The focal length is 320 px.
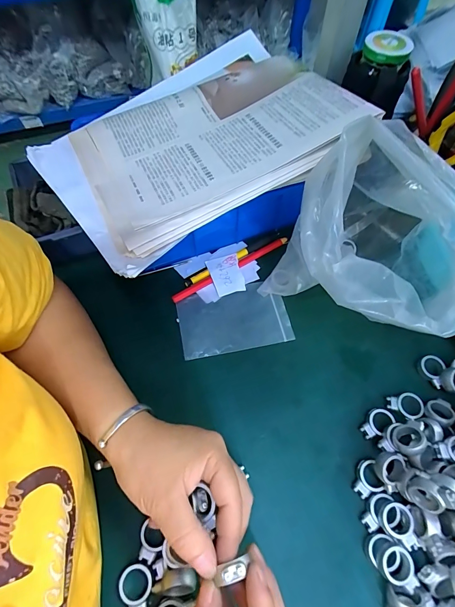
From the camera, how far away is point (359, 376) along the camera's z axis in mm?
344

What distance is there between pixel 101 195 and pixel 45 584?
0.316m

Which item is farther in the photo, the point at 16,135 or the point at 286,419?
the point at 16,135

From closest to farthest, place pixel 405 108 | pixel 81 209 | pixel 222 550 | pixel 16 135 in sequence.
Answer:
pixel 222 550, pixel 81 209, pixel 405 108, pixel 16 135

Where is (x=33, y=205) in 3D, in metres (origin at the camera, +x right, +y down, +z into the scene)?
(-0.232, -0.117, 0.382)

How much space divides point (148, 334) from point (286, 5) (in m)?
1.707

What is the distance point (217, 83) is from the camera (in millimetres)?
391

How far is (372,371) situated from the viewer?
1.133ft

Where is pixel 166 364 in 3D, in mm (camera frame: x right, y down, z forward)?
(-66, 67, 350)

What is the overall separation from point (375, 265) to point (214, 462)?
198 mm

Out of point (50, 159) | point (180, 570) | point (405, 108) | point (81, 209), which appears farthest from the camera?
point (405, 108)

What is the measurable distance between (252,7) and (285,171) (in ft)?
5.115

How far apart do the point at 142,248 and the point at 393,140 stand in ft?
0.731

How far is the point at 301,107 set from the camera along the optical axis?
336 millimetres

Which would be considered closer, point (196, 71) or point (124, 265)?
point (124, 265)

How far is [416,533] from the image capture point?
0.265 m

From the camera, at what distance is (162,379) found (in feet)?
1.131

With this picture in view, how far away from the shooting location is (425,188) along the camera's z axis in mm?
258

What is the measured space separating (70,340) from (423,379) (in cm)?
35.2

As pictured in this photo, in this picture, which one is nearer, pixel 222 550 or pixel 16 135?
pixel 222 550

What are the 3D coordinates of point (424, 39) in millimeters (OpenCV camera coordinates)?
(249, -333, 405)

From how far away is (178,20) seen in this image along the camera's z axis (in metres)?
1.294

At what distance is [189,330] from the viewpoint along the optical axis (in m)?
0.365
